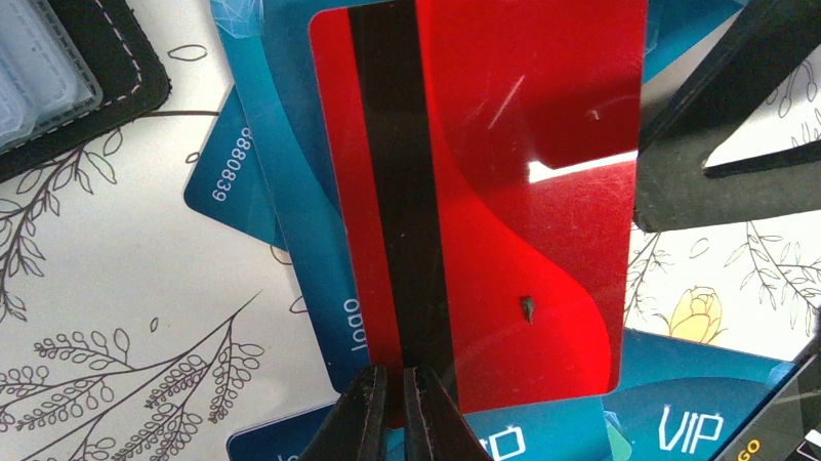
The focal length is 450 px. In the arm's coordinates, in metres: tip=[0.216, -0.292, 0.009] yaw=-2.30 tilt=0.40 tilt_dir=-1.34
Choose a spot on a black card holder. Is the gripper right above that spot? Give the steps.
Black card holder: pixel (91, 10)
Where the gripper would land: (394, 385)
Gap right in the image ≈ -0.052 m
Gap up in the image ≈ 0.075 m
Image right, in the arm's axes = (cos(yaw), sin(yaw)) = (cos(-2.30), sin(-2.30)) = (-0.666, -0.746)
Image up, in the arm's axes = (-sin(yaw), cos(yaw)) = (0.746, -0.666)
Move = gap right × image right + gap up × image up = -0.052 × (-0.666, -0.746) + 0.075 × (0.746, -0.666) = (0.091, -0.011) m
New position = tip + move = (0.216, -0.292) + (0.091, -0.011) = (0.307, -0.303) m
Length of the move = √(0.091² + (-0.011)²) = 0.092 m
Lined up (within 0.02 m)? 0.092 ≥ 0.02, so no
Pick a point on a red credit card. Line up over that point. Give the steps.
Red credit card: pixel (478, 77)
Where the gripper would land: (394, 385)
Gap right in the image ≈ 0.011 m
Gap up in the image ≈ 0.062 m
Image right, in the arm's axes = (cos(yaw), sin(yaw)) = (cos(-2.30), sin(-2.30)) = (-0.666, -0.746)
Image up, in the arm's axes = (-sin(yaw), cos(yaw)) = (0.746, -0.666)
Move = gap right × image right + gap up × image up = 0.011 × (-0.666, -0.746) + 0.062 × (0.746, -0.666) = (0.039, -0.049) m
New position = tip + move = (0.216, -0.292) + (0.039, -0.049) = (0.255, -0.341) m
Length of the move = √(0.039² + (-0.049)²) = 0.063 m
Already lined up (within 0.02 m)? 0.063 ≥ 0.02, so no
